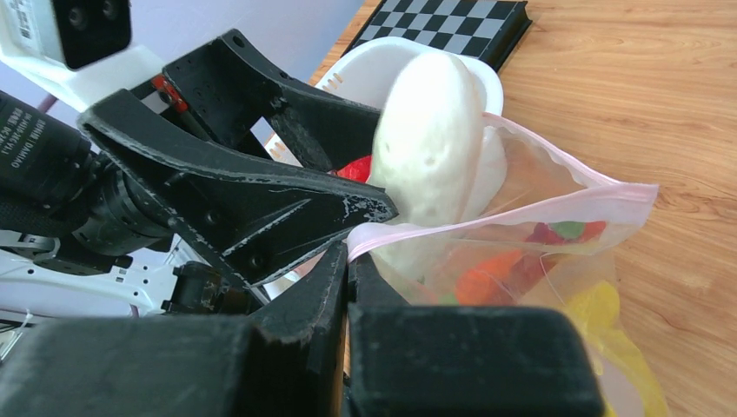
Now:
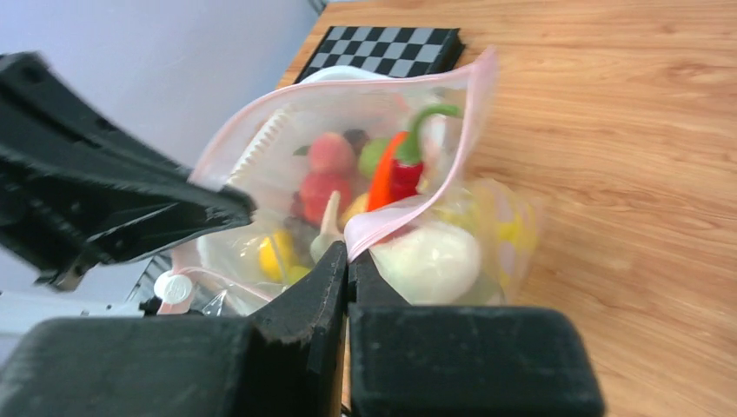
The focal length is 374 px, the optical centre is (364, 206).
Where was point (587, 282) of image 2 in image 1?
[651, 297]
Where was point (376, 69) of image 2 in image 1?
[430, 43]
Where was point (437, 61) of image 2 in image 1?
[497, 37]
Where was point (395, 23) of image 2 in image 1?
out of view
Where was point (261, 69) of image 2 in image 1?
[309, 40]
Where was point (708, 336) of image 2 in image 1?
out of view
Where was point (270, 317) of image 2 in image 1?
on the gripper
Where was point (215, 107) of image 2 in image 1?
hidden
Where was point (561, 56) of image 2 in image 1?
[645, 35]
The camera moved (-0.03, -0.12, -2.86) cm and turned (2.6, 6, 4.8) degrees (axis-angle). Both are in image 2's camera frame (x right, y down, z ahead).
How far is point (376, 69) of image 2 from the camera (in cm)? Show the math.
Match in image 1: (430, 43)
Lens distortion: small
Without the rotation = (430, 43) rotated by (-2.6, -6, -4.8) degrees = (377, 61)
Parallax in y = 61 - 69 = -8 px, too small to triangulate
Estimated depth ≈ 66.2 cm
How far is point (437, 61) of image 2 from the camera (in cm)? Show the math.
Match in image 1: (497, 37)
Lens distortion: small
Without the rotation = (497, 37) rotated by (-2.6, -6, -4.8) degrees = (439, 53)
Parallax in y = 53 - 61 = -8 px, too small to triangulate
Estimated depth ≈ 60.1 cm
